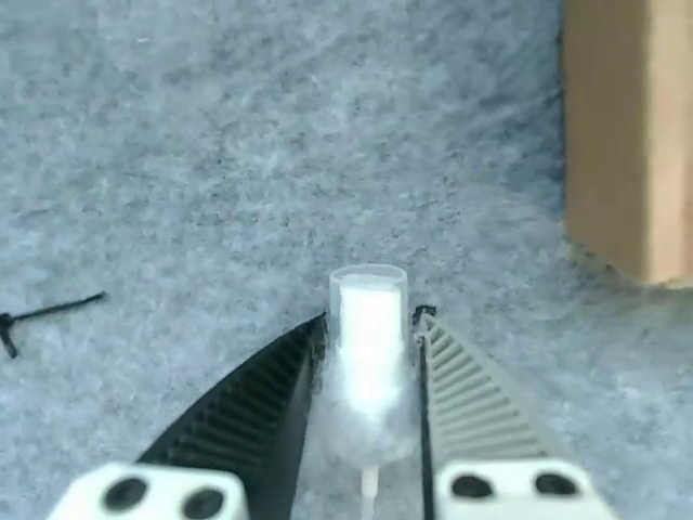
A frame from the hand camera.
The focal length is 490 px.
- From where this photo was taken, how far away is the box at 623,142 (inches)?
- Approx. 3.3 in
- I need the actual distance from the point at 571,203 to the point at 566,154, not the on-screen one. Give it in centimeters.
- Approx. 1.1 cm
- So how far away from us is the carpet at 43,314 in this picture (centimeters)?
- Approx. 14.3 cm
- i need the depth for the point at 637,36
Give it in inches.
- Approx. 2.8 in
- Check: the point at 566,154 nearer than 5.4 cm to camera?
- No
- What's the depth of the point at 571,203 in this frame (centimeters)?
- Approx. 11.3 cm
